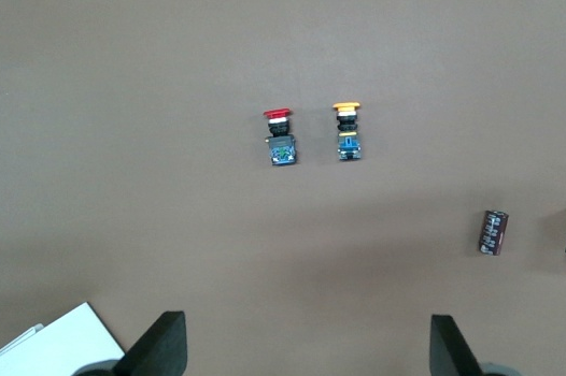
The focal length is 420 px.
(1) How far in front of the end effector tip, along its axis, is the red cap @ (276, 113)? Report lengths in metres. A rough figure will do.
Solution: 0.43 m forward.
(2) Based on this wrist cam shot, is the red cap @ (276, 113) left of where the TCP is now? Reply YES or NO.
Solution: YES
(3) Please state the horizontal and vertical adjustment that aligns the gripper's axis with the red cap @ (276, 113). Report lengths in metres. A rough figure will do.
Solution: 0.07 m left, 0.09 m up.
